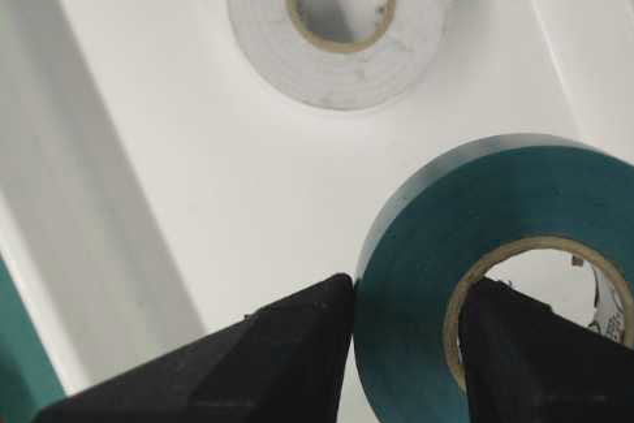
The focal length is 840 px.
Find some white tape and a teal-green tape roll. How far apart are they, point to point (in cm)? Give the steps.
White tape: pixel (340, 25), depth ≈ 29.6 cm
Teal-green tape roll: pixel (499, 191), depth ≈ 14.2 cm
Gap in the image plane ≈ 8.3 cm
Depth gap = 29.6 - 14.2 = 15.4 cm
Total distance = sqrt(gap in the image plane^2 + depth gap^2) = sqrt(8.3^2 + 15.4^2) = 17.5 cm
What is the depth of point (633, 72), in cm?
28.0
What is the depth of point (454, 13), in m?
0.306
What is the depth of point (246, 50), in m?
0.279
